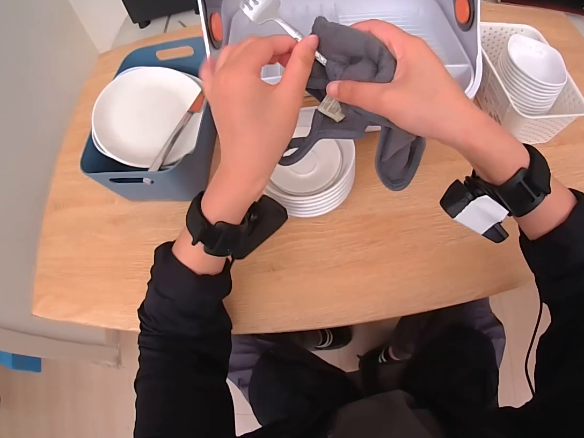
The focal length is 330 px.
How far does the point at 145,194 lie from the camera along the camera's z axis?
38.7 cm

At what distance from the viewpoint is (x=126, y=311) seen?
0.405 meters

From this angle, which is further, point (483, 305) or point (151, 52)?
point (483, 305)

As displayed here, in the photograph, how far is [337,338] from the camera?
101.0 centimetres

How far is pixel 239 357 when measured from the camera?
2.052ft

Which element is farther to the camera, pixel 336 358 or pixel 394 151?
pixel 336 358

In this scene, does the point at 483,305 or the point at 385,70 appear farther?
the point at 483,305

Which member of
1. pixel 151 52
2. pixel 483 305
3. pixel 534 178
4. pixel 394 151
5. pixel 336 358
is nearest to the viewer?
pixel 534 178

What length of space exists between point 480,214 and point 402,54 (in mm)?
144

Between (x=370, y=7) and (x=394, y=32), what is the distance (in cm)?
36.2

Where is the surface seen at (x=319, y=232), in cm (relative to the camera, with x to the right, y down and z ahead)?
(3.4, 1.7, 40.4)

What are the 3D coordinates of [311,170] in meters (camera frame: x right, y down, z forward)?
(0.021, -0.054, 0.362)

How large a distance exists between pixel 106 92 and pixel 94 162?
0.114 meters

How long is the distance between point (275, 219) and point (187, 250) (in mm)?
90

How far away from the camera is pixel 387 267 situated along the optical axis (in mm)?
375

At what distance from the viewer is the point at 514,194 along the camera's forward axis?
8.28 inches

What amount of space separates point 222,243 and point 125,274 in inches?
8.94

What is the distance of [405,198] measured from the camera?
400mm

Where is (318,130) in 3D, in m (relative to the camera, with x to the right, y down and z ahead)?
(0.024, -0.078, 0.284)

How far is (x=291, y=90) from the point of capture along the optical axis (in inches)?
9.31

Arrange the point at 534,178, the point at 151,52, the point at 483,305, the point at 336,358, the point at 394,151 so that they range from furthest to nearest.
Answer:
the point at 336,358 > the point at 483,305 > the point at 151,52 > the point at 394,151 > the point at 534,178

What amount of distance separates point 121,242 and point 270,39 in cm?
34.9

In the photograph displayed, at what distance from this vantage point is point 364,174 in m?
0.418
